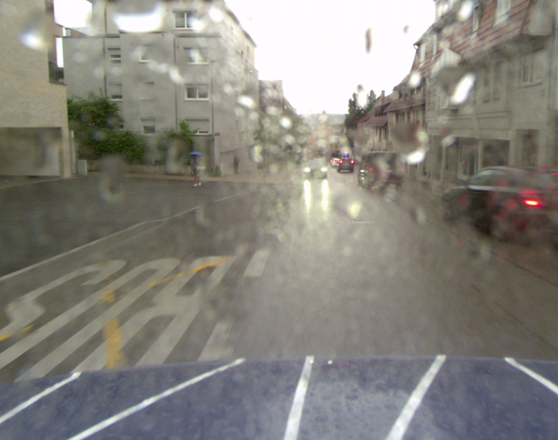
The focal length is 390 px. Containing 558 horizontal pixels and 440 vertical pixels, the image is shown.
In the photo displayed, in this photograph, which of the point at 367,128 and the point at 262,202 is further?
the point at 367,128

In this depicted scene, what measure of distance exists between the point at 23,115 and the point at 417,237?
17319 millimetres

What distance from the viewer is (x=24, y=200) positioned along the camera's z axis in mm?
14315

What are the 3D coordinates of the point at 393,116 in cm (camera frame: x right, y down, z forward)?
(1376, -1239, 4411)

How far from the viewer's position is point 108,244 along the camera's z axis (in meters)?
7.97

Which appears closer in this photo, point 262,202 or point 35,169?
point 262,202

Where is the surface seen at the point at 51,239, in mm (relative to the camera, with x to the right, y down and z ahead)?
(-4554, 322, 8446)

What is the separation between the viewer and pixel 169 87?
92.6 feet

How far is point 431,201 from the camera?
1464cm

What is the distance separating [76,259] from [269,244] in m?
3.29

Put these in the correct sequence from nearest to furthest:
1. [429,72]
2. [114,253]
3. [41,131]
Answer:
[114,253], [41,131], [429,72]

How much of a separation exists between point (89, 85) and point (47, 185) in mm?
15149

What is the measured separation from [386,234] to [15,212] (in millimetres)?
10623

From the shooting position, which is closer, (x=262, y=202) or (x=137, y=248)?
(x=137, y=248)

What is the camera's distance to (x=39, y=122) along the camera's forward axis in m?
18.2

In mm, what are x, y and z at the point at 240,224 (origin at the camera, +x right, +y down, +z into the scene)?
(-944, 70, 10338)

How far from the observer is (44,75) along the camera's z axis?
1827cm

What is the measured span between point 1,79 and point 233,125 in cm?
1860

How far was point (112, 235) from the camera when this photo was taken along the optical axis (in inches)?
341

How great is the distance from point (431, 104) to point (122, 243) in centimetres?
2390

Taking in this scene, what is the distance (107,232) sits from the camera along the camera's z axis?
357 inches

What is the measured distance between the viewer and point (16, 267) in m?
6.39

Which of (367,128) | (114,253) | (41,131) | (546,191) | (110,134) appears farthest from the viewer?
(367,128)
